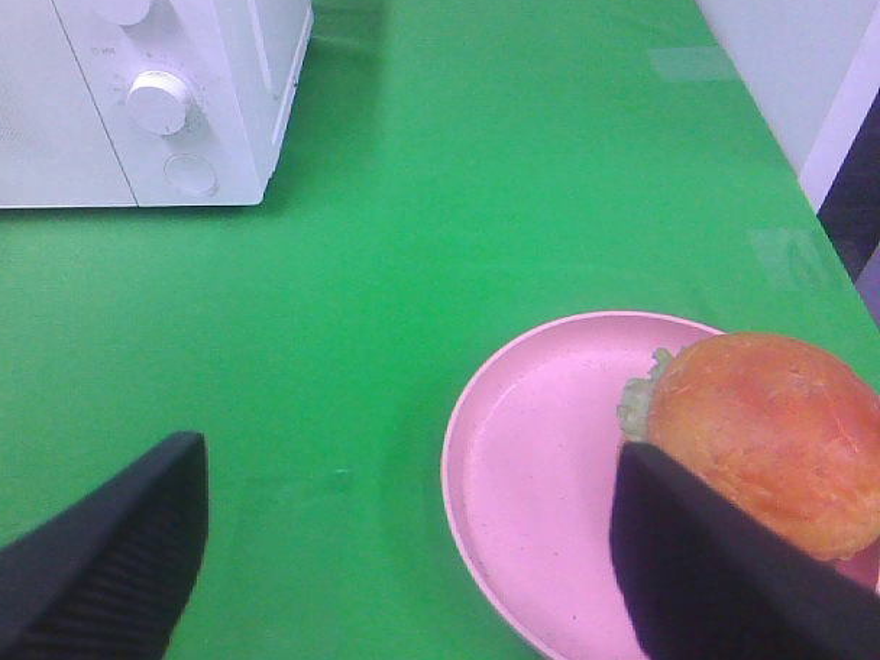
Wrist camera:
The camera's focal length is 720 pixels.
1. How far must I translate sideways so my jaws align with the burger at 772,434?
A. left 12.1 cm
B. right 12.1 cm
B. right 12.1 cm
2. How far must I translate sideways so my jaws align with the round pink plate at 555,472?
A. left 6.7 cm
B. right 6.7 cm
B. right 6.7 cm
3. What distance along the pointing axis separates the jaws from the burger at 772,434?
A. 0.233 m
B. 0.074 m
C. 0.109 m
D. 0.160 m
C. 0.109 m
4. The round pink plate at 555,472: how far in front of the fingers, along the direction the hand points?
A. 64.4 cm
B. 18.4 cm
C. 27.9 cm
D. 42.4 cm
B. 18.4 cm
